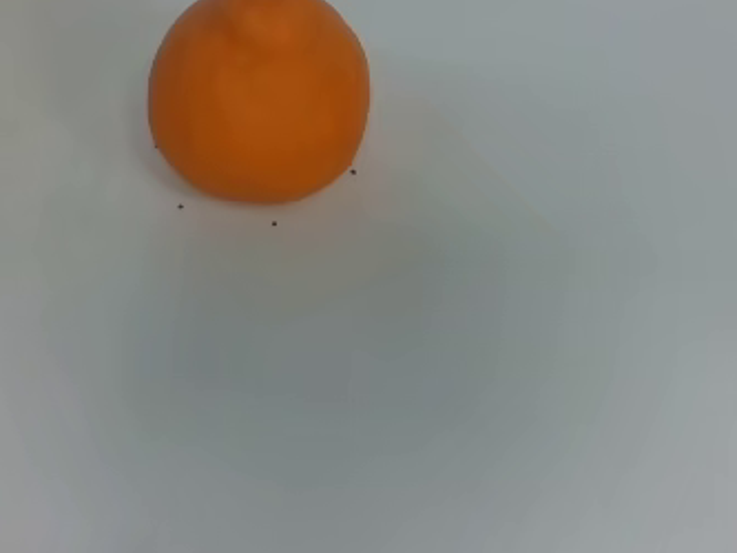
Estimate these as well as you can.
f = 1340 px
How far does the spot at pixel column 507, row 231 lie from the point of view of this shot? Answer in inches.

19.4

If I'm looking through this camera, how far away is the spot at pixel column 507, row 414? Answer in inches.

17.6

The spot at pixel column 187, row 523 and the spot at pixel column 605, row 173: how much farther off is the second one? Answer in inches.

3.6

I want to know how far the spot at pixel column 187, row 523 is from the spot at pixel column 507, row 414. Answer in inches.

4.3

More than 12 inches between the camera and the spot at pixel column 567, row 374? True or false?

True

Given 8 inches, is the spot at pixel column 193, row 36 nearer the camera than that? True or false?

False

From the camera, how far is the spot at pixel column 375, row 246? Answer in inches.

19.1

